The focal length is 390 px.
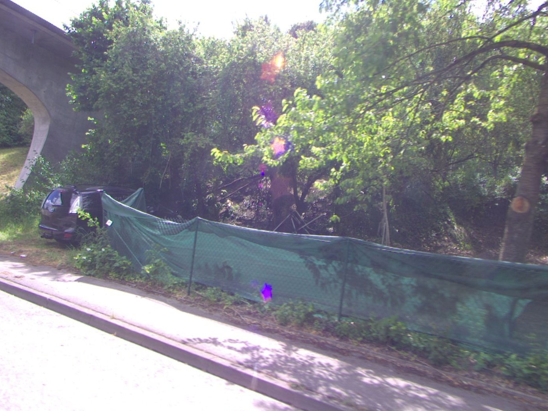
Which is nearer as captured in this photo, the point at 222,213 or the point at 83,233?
the point at 83,233

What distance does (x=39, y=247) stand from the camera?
9.77m

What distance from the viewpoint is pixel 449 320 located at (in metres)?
5.02

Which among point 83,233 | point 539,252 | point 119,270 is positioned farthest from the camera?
point 539,252

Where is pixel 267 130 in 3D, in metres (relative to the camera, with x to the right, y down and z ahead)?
(-0.10, -1.09, 6.00)

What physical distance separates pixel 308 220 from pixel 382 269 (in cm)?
1189

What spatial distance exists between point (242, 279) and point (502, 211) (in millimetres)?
16537

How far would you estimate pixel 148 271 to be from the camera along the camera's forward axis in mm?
6590

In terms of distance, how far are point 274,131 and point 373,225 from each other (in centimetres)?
1145

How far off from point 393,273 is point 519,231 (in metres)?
1.58

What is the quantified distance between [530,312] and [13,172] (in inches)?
962

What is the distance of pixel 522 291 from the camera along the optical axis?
448cm

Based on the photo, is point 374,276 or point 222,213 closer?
point 374,276

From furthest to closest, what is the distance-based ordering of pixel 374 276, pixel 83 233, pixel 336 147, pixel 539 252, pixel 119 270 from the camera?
pixel 539 252
pixel 83 233
pixel 119 270
pixel 336 147
pixel 374 276

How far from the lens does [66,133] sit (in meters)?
18.0

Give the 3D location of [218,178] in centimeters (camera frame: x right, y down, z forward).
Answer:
(-293, -135, 2057)

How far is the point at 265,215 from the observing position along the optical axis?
17.4 meters

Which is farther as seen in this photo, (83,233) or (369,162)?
(83,233)

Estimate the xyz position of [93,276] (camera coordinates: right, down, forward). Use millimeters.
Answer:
(-3564, 1333, 7440)

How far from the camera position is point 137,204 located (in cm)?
996

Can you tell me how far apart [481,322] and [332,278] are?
1.90 meters

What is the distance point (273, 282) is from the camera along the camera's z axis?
6.27 metres

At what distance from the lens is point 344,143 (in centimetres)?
705
